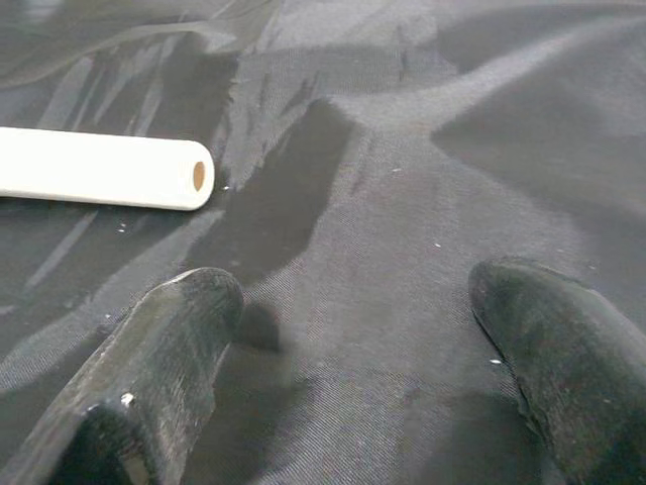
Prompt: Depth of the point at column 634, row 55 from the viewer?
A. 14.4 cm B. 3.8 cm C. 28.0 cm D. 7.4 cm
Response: A

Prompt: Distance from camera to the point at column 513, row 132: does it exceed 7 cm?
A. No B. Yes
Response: B

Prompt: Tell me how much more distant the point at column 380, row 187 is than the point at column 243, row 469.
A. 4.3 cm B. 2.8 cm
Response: A

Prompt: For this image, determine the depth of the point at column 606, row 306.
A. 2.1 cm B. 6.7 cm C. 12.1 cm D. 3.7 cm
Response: B

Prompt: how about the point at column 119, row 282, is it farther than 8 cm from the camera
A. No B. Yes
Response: B

